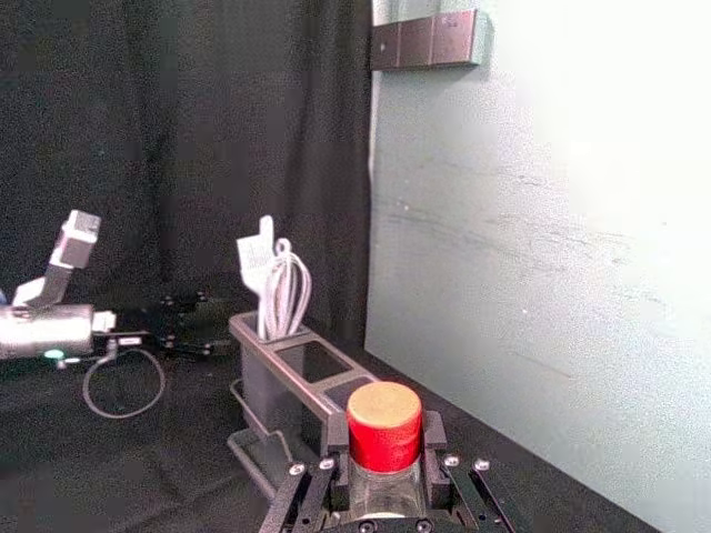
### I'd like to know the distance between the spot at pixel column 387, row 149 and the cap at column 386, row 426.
93.3 centimetres

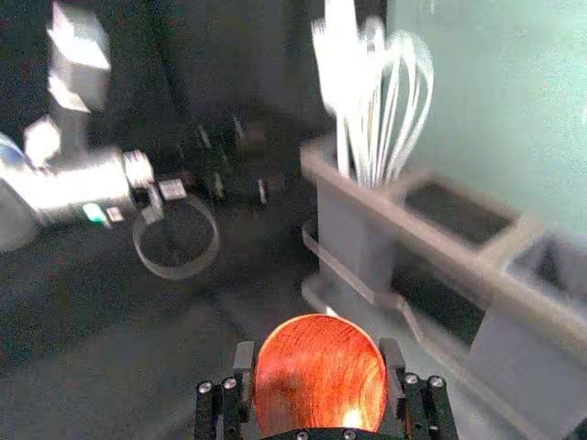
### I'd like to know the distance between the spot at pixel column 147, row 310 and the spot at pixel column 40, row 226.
12.7 centimetres

